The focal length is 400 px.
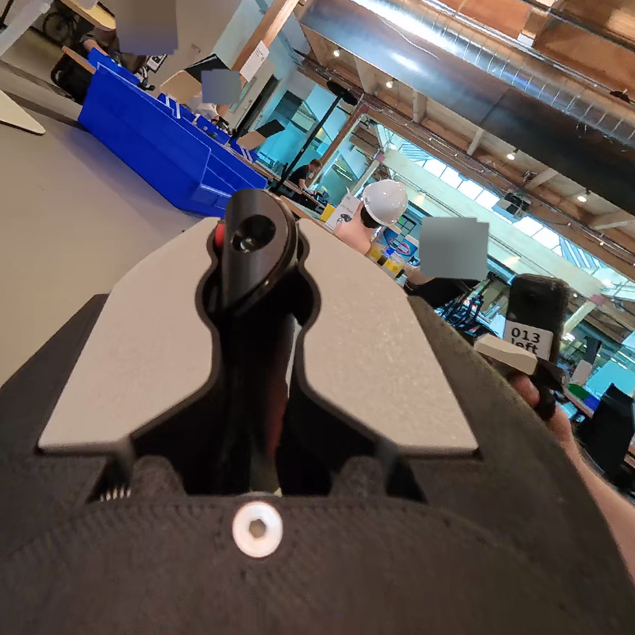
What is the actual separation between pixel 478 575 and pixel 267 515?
0.97 inches

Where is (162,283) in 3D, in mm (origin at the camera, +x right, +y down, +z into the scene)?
(-38, -9, 91)

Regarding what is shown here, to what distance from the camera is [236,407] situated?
0.103m

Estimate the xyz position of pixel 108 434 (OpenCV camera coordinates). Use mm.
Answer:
(-34, 18, 63)

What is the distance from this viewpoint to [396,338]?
0.086m

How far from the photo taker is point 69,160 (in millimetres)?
416

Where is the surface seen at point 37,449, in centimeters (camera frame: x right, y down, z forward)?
(-4.4, 2.0, 6.0)

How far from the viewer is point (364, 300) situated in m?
0.094

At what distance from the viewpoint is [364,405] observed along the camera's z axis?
7.3 centimetres

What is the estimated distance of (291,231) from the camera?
10.3 cm

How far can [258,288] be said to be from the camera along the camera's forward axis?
98 mm

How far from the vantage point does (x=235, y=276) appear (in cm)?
9.9

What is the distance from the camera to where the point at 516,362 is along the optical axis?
1.025 feet

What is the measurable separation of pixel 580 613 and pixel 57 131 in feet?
2.111
